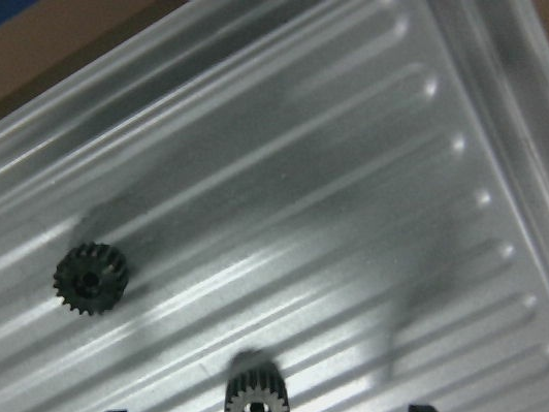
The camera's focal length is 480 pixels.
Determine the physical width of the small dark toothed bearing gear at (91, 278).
22 mm wide.
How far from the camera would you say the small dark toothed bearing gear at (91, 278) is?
Looks like 150 mm.
